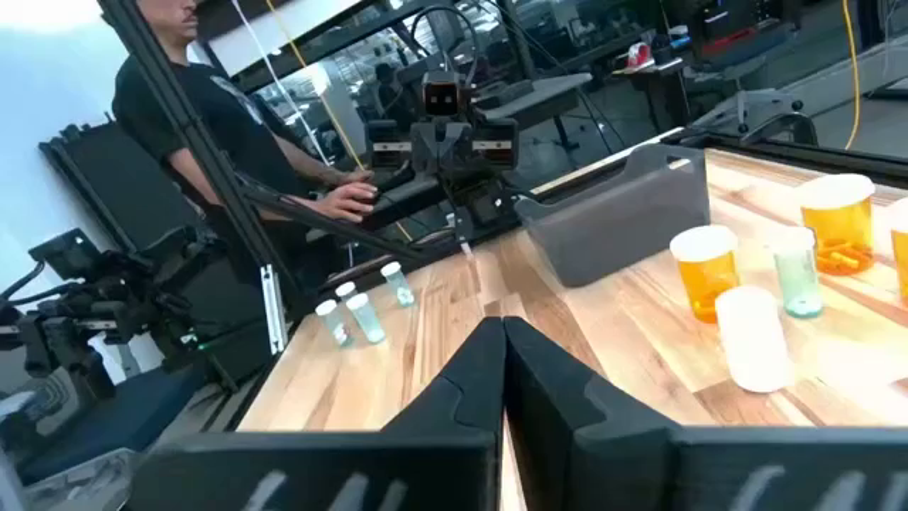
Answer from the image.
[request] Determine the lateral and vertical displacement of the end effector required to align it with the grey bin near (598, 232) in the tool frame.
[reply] 124 mm right / 87 mm down.
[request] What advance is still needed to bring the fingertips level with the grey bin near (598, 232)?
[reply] 351 mm.
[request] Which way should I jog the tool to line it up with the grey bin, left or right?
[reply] Right.
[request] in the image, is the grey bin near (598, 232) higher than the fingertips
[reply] Yes.
